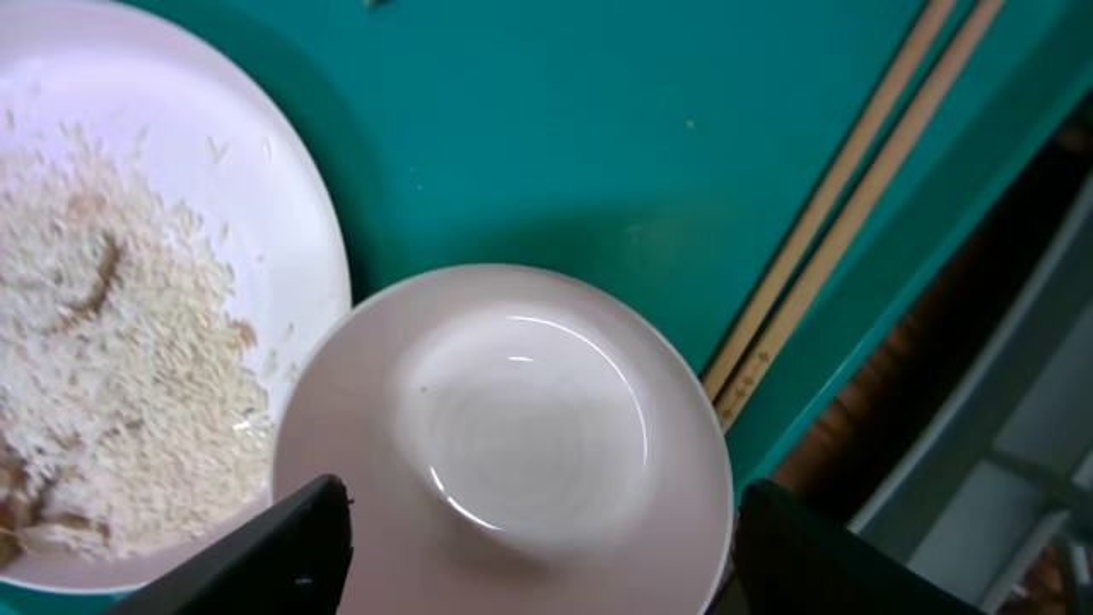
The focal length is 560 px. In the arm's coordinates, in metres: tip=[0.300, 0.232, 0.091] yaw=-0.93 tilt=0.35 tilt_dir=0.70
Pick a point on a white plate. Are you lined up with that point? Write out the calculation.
White plate: at (108, 70)
Spot straight below the gripper: (548, 393)
Offset right in the picture ≈ -0.140 m
Offset up in the picture ≈ 0.102 m
Picture right, in the arm's axes = (cos(yaw), sin(yaw)) = (cos(-0.93), sin(-0.93)) = (0.598, -0.802)
Picture up, in the arm's axes = (-sin(yaw), cos(yaw)) = (0.802, 0.598)
Move = offset right * picture right + offset up * picture up = -0.140 * (0.598, -0.802) + 0.102 * (0.802, 0.598) = (-0.002, 0.173) m
New position = tip + move = (0.300, 0.232) + (-0.002, 0.173) = (0.298, 0.405) m
Length of the move = sqrt((-0.002)^2 + 0.173^2) = 0.173 m
Lined up (within 0.02 m)? 0.173 >= 0.02, so no
